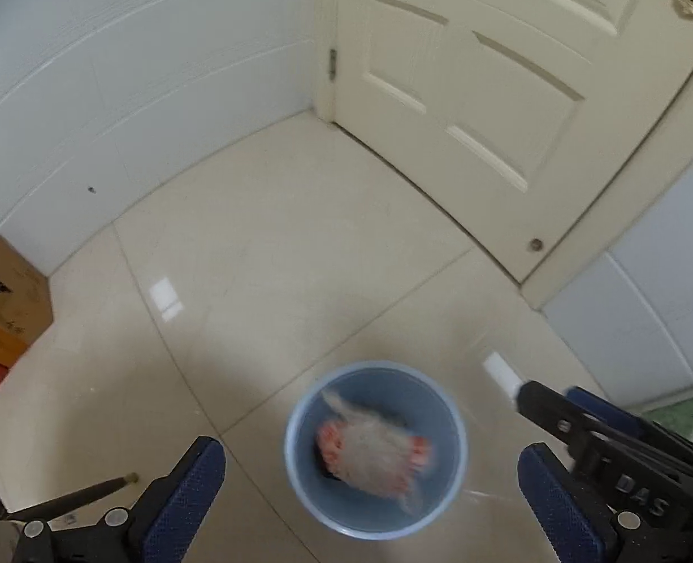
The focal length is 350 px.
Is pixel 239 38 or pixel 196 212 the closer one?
pixel 239 38

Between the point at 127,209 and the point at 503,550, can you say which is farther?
the point at 127,209

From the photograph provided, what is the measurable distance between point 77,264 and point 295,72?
718 millimetres

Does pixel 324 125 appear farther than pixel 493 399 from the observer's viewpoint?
Yes

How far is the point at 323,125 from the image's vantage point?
91.9 centimetres

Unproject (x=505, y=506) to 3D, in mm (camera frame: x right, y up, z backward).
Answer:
(304, -425, -520)

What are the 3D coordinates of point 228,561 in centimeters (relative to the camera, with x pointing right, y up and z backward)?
(-22.2, -48.6, -45.0)

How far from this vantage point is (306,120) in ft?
3.032

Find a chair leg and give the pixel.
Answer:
[68, 499]

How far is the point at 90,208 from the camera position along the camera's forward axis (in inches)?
25.61

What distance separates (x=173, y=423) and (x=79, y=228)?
1.698ft

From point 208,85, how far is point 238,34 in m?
0.130

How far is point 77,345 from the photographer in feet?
2.023

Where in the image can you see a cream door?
[481,78]

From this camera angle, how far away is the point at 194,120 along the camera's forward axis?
69.0 cm

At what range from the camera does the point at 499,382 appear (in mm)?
629

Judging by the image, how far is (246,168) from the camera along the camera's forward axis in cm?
83.7

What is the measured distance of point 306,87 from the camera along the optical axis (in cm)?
81.3

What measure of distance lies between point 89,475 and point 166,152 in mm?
724

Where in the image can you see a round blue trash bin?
(368, 515)
